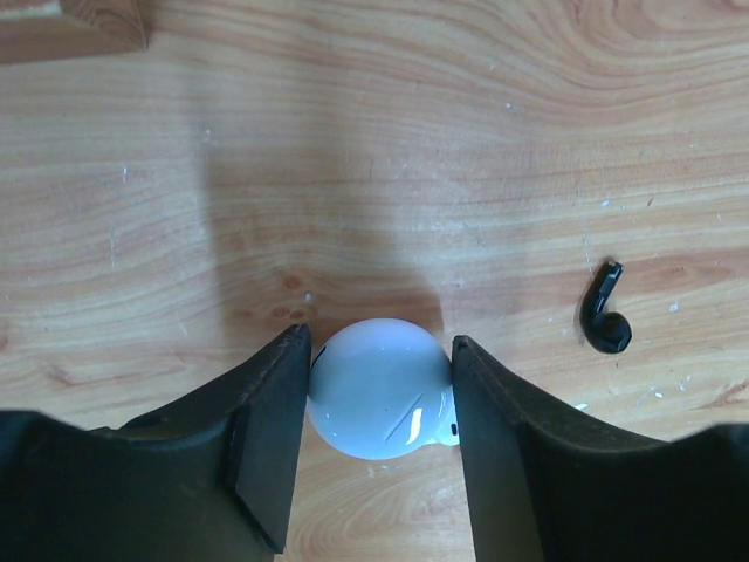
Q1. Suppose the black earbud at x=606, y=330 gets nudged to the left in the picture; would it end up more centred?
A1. yes

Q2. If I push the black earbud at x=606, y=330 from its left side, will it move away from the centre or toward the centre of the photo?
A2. away from the centre

